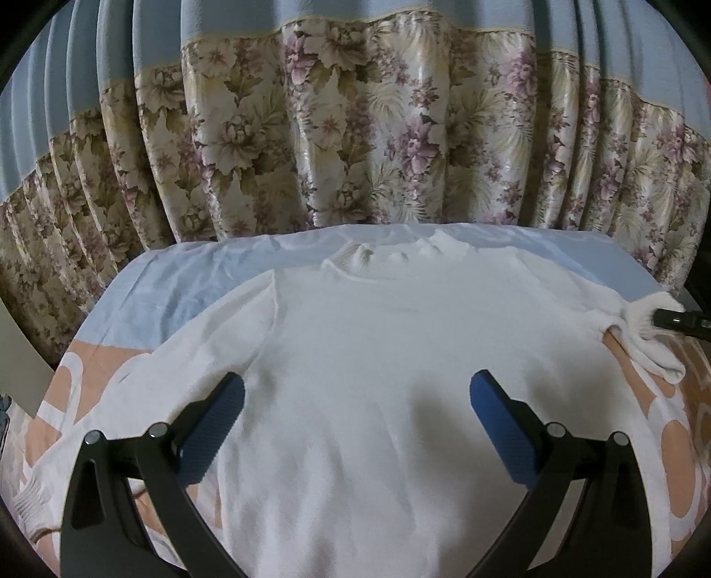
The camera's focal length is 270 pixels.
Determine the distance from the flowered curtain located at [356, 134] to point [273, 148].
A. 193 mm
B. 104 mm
A
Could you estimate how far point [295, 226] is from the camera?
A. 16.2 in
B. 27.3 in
B
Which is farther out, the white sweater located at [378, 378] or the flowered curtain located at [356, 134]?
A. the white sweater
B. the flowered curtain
B
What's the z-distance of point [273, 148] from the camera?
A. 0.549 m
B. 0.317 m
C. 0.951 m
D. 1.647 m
A
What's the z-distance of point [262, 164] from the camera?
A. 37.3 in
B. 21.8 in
B
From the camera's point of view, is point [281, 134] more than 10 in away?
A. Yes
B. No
A
